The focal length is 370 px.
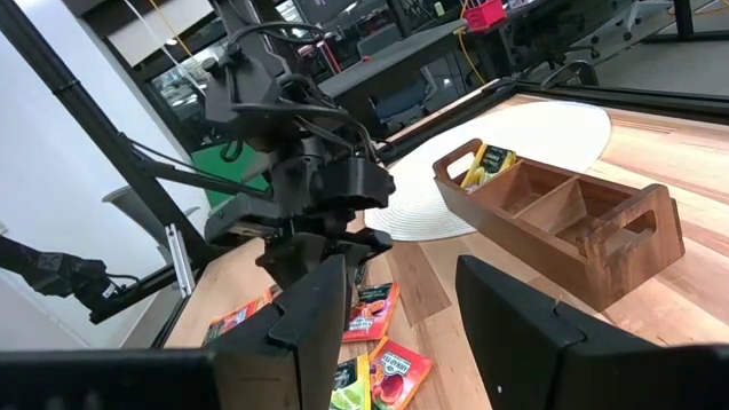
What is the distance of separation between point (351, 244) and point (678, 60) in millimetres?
3720

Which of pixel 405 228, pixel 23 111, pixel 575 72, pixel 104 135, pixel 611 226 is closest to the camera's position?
pixel 611 226

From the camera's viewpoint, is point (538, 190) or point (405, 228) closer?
point (538, 190)

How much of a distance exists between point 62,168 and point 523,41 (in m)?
3.746

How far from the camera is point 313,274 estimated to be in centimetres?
9.1

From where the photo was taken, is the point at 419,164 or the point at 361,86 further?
the point at 361,86

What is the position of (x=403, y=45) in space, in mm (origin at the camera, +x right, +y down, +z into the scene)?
(142, -581, 1350)

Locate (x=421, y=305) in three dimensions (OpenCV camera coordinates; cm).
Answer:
(5.5, 9.6, 35.4)

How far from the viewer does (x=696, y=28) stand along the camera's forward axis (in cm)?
312.8

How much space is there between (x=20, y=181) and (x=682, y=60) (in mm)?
4660

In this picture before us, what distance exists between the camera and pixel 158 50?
3640 millimetres

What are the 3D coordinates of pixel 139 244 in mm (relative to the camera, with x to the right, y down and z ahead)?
(-1645, 289, 2730)

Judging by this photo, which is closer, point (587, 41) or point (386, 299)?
point (386, 299)

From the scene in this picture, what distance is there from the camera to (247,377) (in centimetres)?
4.2

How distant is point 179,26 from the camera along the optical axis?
362.3 cm

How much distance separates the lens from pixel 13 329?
2.034m

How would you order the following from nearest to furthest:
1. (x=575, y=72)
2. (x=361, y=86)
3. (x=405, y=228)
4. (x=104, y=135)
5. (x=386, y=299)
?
1. (x=386, y=299)
2. (x=405, y=228)
3. (x=575, y=72)
4. (x=104, y=135)
5. (x=361, y=86)

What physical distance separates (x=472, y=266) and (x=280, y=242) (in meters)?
0.217

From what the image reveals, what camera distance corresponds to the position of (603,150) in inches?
16.46

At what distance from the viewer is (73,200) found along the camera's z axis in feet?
7.994

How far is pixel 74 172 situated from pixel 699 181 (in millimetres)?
3115

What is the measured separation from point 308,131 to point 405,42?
120.6 centimetres

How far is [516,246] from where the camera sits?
32.9 cm
